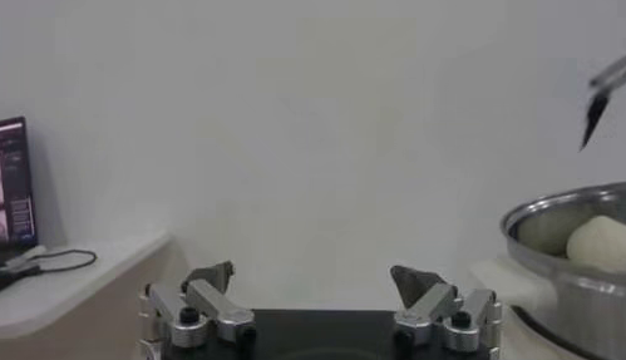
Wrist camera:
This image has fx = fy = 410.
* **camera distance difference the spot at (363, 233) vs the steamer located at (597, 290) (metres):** 0.435
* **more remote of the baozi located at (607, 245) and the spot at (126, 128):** spot at (126, 128)
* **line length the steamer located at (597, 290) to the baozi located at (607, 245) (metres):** 0.177
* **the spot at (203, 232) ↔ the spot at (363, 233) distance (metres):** 0.293
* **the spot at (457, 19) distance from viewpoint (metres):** 0.668
